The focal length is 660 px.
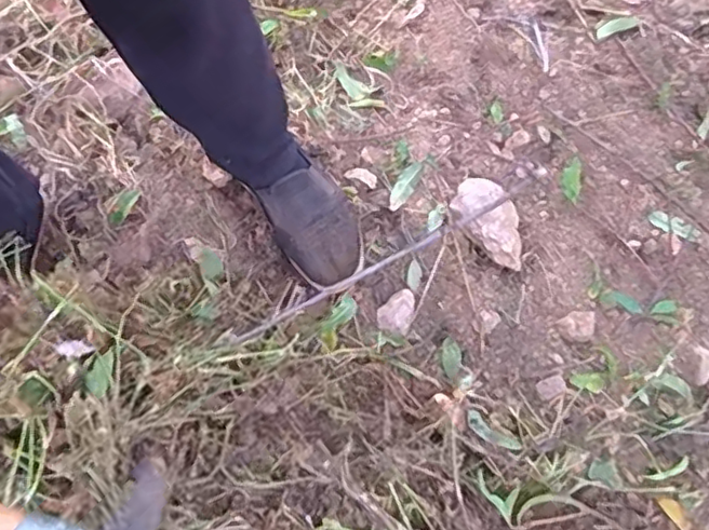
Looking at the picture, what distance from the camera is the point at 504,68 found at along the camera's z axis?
0.90 meters

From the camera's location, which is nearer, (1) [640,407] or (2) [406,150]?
(1) [640,407]

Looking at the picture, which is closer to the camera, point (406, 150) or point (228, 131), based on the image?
point (228, 131)

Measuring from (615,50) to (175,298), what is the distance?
2.147ft

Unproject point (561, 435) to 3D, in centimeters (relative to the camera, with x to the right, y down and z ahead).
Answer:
(22.1, 17.9, 73.2)

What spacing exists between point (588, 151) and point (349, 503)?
0.51 meters

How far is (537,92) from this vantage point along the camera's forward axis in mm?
877

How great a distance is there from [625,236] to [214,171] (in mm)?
504

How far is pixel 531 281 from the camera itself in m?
0.80

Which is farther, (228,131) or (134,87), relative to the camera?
(134,87)

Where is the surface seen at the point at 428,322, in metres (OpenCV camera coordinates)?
(0.086, 0.064, 0.783)

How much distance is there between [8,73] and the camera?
2.958ft

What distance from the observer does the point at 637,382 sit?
75.5cm

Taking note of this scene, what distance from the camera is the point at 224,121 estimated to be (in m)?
0.65

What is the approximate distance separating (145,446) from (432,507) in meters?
0.28

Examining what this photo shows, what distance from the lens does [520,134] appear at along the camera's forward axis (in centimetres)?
85.8

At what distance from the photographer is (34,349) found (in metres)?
0.63

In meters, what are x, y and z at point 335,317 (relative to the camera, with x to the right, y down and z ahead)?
(-0.021, 0.057, 0.757)

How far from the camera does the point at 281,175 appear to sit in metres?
0.76

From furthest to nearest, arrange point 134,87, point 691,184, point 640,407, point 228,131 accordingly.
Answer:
point 134,87, point 691,184, point 640,407, point 228,131

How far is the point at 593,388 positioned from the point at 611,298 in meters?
0.11

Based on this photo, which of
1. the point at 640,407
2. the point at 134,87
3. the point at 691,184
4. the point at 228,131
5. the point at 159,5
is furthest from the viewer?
the point at 134,87

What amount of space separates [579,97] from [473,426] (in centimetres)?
45.1
